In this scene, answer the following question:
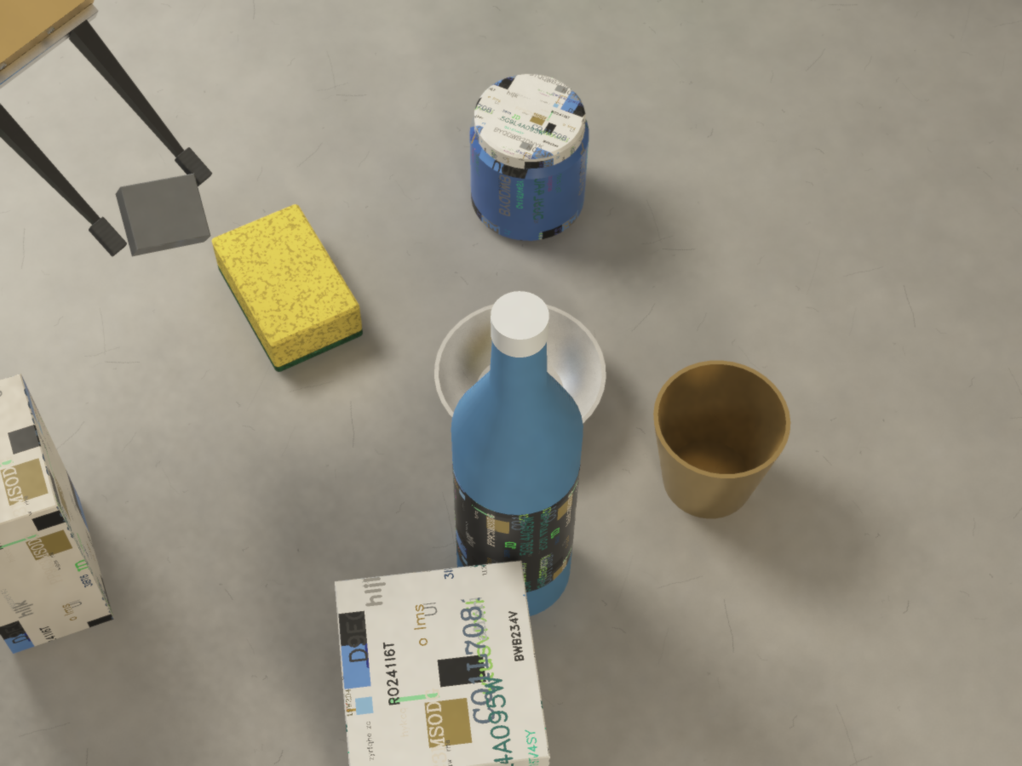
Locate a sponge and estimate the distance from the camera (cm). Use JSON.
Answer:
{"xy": [288, 288], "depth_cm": 116.2}

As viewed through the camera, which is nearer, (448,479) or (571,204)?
(448,479)

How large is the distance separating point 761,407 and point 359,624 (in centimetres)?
31.3

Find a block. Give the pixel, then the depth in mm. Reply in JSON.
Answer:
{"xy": [163, 214], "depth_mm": 913}

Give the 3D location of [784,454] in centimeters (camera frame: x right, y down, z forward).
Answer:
(19.2, 5.0, 113.7)

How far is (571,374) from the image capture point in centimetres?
115.9

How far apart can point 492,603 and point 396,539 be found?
0.15m

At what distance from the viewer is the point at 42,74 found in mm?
1316

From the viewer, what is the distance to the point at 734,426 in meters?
1.12

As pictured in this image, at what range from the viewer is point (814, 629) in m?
1.07

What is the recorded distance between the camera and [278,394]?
1.16m

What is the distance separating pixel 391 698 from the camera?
93.6cm

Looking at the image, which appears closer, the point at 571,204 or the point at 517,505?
the point at 517,505

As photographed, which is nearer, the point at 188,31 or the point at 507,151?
the point at 507,151

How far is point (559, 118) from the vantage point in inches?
45.90

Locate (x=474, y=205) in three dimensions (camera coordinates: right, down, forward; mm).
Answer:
(-28, -135, 1232)

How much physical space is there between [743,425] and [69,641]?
1.549 feet

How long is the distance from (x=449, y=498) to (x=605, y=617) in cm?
13.7

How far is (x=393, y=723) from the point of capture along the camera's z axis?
3.046 feet
